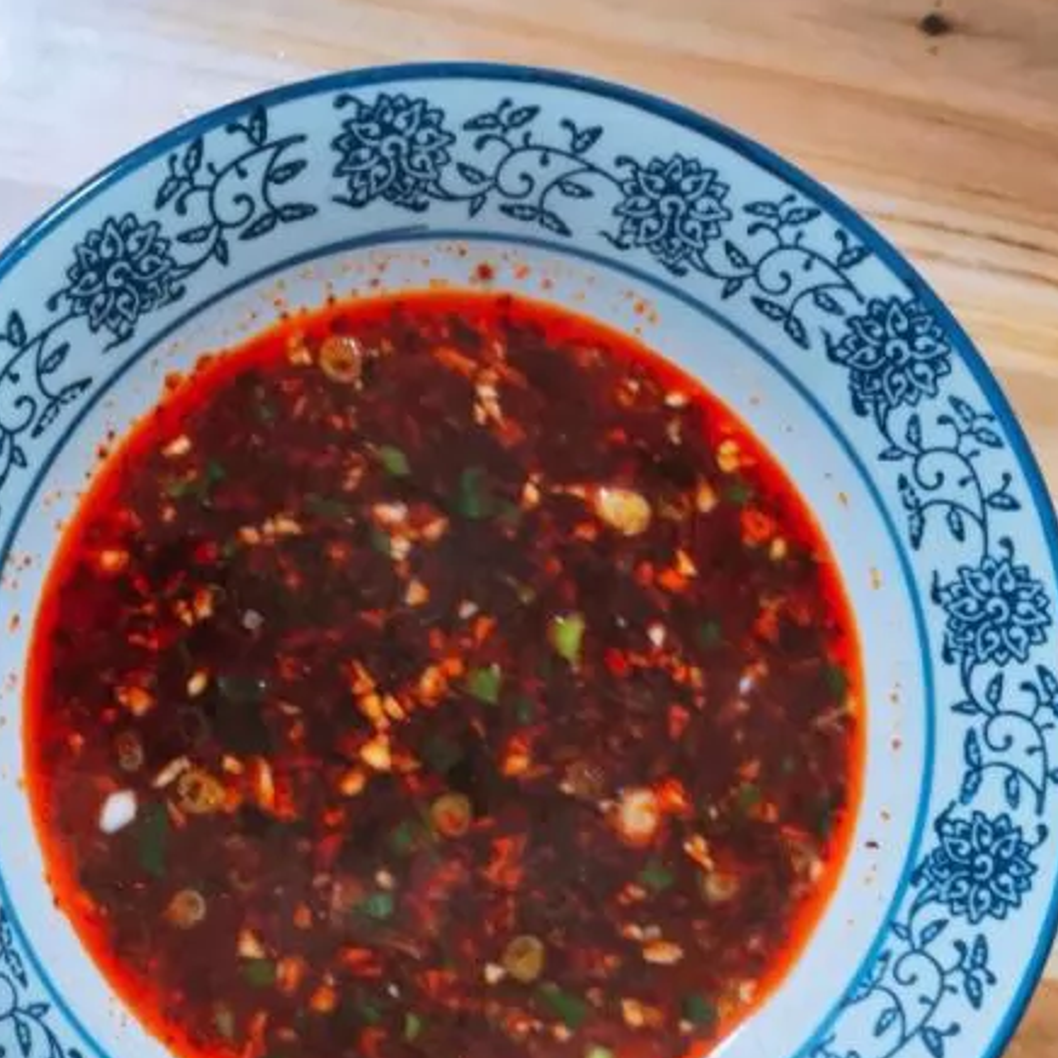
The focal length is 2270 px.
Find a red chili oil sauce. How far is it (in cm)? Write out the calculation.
Pixel: (440, 717)
Edge pixels: (171, 382), (709, 1044)
Apparent size = √((709 − 171)² + (1044 − 382)²) = 853 px
True size ≈ 14.4 cm
Distance from the camera = focal length × true size ÷ apparent size = 2270 × 14.4 ÷ 853 = 38.3 cm
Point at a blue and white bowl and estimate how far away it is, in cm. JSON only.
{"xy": [714, 319], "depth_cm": 38.1}
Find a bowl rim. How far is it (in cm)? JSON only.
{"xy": [323, 88], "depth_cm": 35.4}
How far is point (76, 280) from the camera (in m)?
0.357
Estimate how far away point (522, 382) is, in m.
0.384
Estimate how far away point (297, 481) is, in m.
0.382
